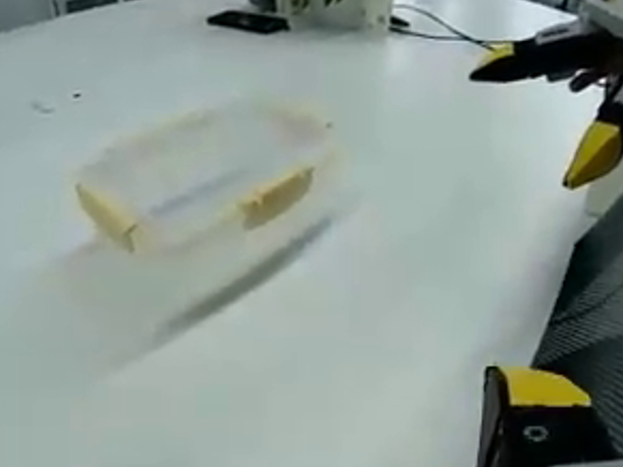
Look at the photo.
Prompt: what is distance of pixel (309, 202) to the camera
(Unit: millimetres)
Response: 383 mm, roughly.

Prompt: closer to camera: pixel (300, 172) or the white table at (78, 358)?
Response: It looks like the white table at (78, 358) is nearer.

Prompt: Need to know the nearer one: pixel (67, 221) or pixel (467, 146).
Response: Pixel (67, 221) is closer.

Prompt: Are the camera and pixel (228, 93) more than 400 mm apart? Return a boolean.
Response: True

